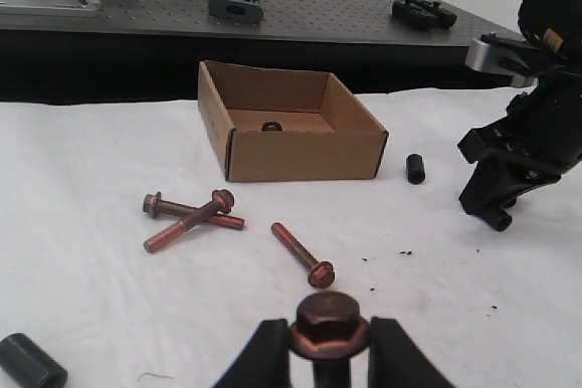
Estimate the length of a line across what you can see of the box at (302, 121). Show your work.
True span ≈ 16.5 cm
Edges: (204, 121), (377, 121)
Span in the image = 377 - 204 = 173 px
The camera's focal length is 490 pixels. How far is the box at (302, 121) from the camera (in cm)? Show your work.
Distance = focal length × true span / span in the image = 490 × 16.5 / 173 = 46.7 cm
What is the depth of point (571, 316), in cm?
36.4
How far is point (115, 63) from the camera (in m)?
0.533
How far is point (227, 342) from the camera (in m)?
0.285
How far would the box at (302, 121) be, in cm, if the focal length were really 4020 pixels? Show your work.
Distance = focal length × true span / span in the image = 4020 × 16.5 / 173 = 383.4 cm
